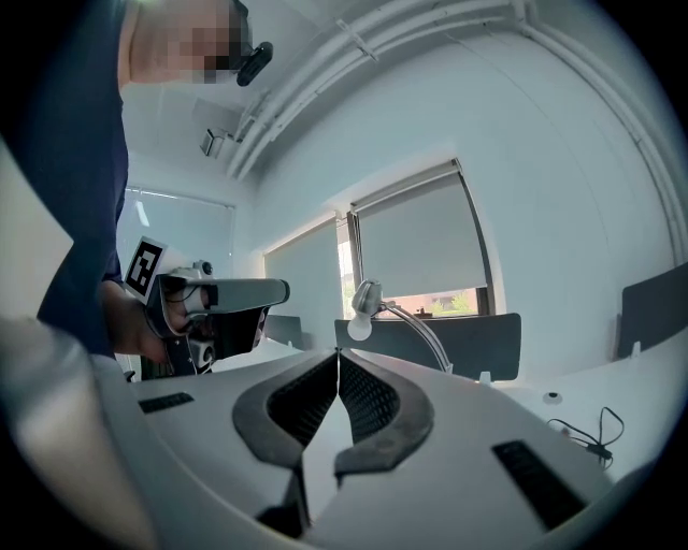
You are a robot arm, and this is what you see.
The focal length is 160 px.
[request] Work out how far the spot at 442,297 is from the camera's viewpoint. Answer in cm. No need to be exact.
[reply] approx. 85 centimeters
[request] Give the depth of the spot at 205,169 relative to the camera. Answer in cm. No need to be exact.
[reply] approx. 151 centimeters
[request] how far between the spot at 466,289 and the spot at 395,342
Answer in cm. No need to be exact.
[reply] approx. 46 centimeters
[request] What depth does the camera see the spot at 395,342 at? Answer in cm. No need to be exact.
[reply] approx. 63 centimeters
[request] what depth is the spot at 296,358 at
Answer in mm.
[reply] approx. 95 millimeters
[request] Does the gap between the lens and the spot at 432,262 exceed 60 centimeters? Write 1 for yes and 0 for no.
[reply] 1
